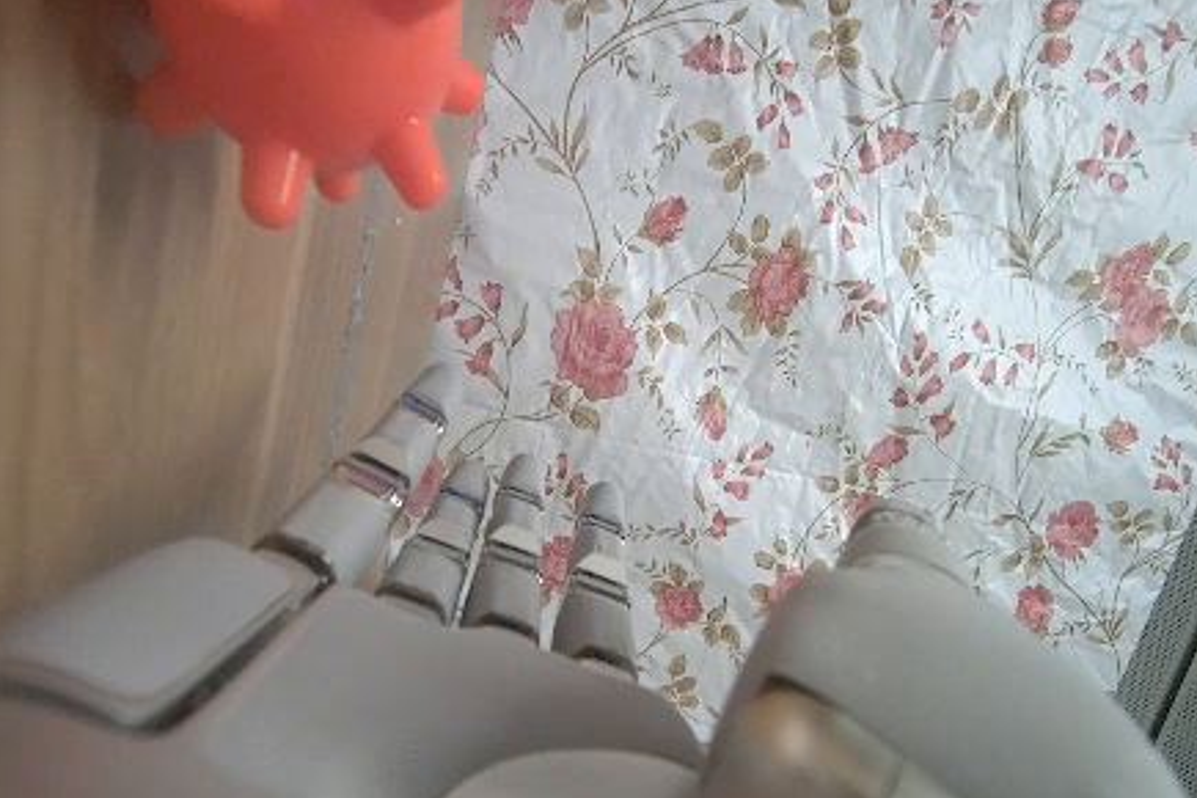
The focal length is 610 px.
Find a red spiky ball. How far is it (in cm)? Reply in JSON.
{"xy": [309, 75], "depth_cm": 9.3}
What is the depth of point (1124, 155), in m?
0.569
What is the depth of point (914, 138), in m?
0.552
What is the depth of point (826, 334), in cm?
57.6
